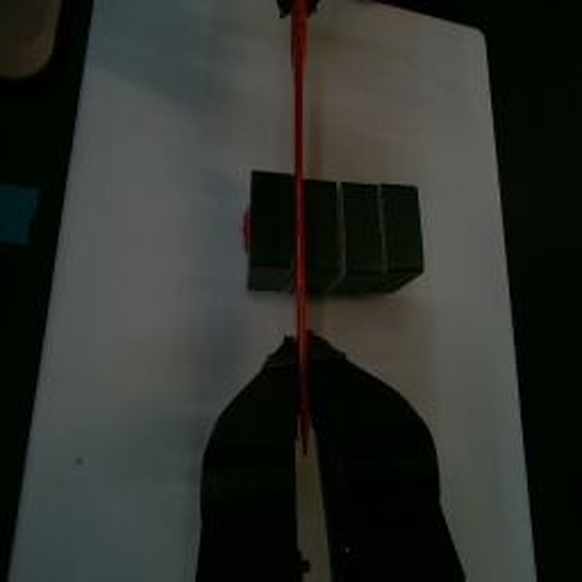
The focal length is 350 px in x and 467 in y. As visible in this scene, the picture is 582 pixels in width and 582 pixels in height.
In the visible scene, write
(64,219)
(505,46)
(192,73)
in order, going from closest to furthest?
(64,219), (192,73), (505,46)

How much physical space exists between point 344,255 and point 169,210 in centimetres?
9.6

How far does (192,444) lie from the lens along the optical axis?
164 millimetres

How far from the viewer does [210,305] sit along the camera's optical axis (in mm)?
179

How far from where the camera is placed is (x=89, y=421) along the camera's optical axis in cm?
16.0

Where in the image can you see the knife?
[298, 137]

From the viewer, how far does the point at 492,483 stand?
0.598 feet

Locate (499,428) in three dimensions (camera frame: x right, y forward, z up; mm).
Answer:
(113, 189, -56)

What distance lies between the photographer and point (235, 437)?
7.6 centimetres

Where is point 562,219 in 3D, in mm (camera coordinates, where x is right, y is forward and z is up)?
(179, 230, 36)

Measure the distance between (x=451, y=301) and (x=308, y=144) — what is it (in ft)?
0.356

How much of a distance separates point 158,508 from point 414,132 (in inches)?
8.48

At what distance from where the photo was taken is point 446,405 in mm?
188

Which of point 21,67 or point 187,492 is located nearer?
point 187,492

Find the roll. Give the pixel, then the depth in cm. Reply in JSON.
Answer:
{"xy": [335, 235], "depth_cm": 16.0}

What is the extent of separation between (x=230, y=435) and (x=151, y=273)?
12.1 centimetres

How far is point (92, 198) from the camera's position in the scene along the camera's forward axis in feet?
0.599

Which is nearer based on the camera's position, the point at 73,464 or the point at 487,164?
the point at 73,464

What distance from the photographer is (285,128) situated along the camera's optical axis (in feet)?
0.685
